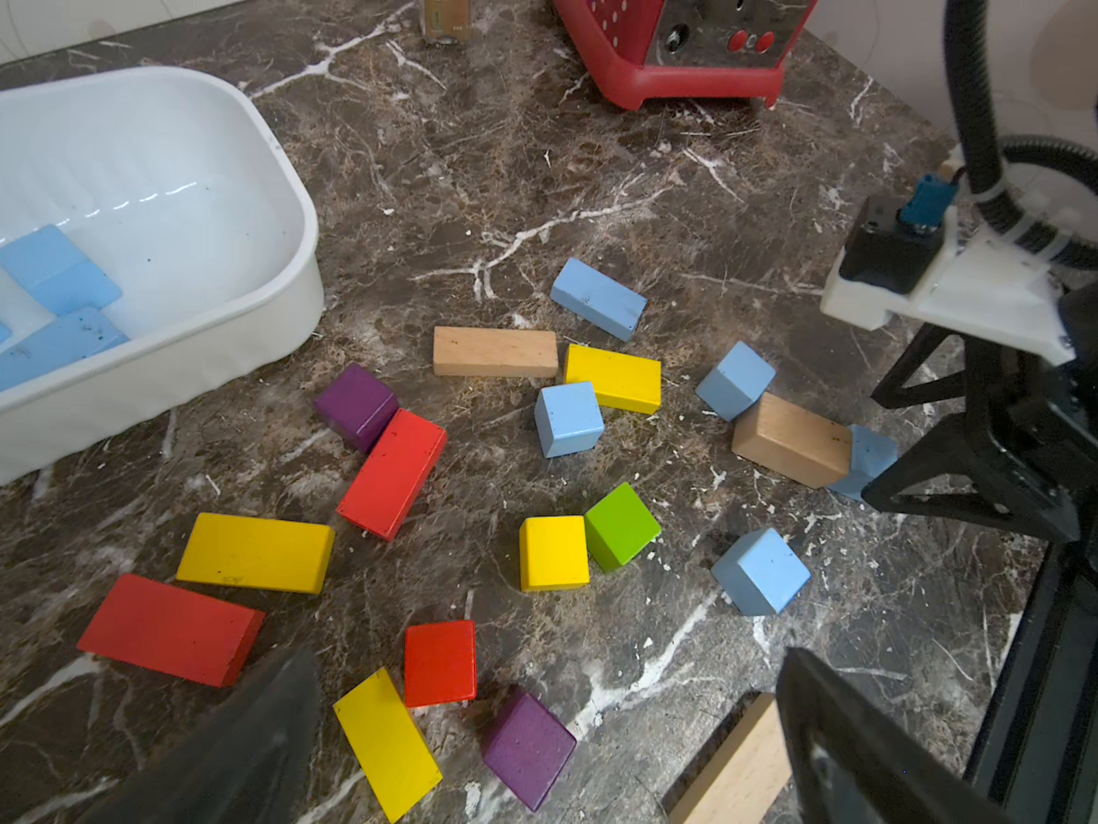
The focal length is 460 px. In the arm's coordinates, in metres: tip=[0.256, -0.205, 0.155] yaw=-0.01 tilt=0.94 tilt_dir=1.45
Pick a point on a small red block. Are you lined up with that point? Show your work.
Small red block: at (439, 658)
Going straight down, the gripper lands at: (501, 663)
Error right in the image ≈ -0.029 m
Error up in the image ≈ 0.002 m
Image right, in the arm's axes = (cos(yaw), sin(yaw)) = (cos(-0.01), sin(-0.01)) = (1.000, -0.010)
Image up, in the arm's axes = (-sin(yaw), cos(yaw)) = (0.010, 1.000)
Move = error right · image right + error up · image up = -0.029 · (1.000, -0.010) + 0.002 · (0.010, 1.000) = (-0.029, 0.002) m
New position = tip + move = (0.256, -0.205) + (-0.029, 0.002) = (0.227, -0.203) m
Distance to move = √((-0.029)² + 0.002²) = 0.029 m
Lined up (within 0.02 m)? 0.029 ≥ 0.02, so no
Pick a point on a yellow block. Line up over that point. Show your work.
Yellow block: at (386, 744)
Going straight down, the gripper lands at: (501, 663)
Error right in the image ≈ -0.049 m
Error up in the image ≈ -0.028 m
Image right, in the arm's axes = (cos(yaw), sin(yaw)) = (cos(-0.01), sin(-0.01)) = (1.000, -0.010)
Image up, in the arm's axes = (-sin(yaw), cos(yaw)) = (0.010, 1.000)
Move = error right · image right + error up · image up = -0.049 · (1.000, -0.010) + (-0.028) · (0.010, 1.000) = (-0.049, -0.028) m
New position = tip + move = (0.256, -0.205) + (-0.049, -0.028) = (0.207, -0.233) m
Distance to move = √((-0.049)² + (-0.028)²) = 0.056 m
Lined up already (within 0.02 m)? 0.056 ≥ 0.02, so no
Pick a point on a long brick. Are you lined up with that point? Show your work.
Long brick: at (596, 300)
Going straight down, the gripper lands at: (501, 663)
Error right in the image ≈ 0.052 m
Error up in the image ≈ 0.201 m
Image right, in the arm's axes = (cos(yaw), sin(yaw)) = (cos(-0.01), sin(-0.01)) = (1.000, -0.010)
Image up, in the arm's axes = (-sin(yaw), cos(yaw)) = (0.010, 1.000)
Move = error right · image right + error up · image up = 0.052 · (1.000, -0.010) + 0.201 · (0.010, 1.000) = (0.054, 0.200) m
New position = tip + move = (0.256, -0.205) + (0.054, 0.200) = (0.310, -0.005) m
Distance to move = √(0.054² + 0.200²) = 0.207 m
Lined up (within 0.02 m)? 0.207 ≥ 0.02, so no
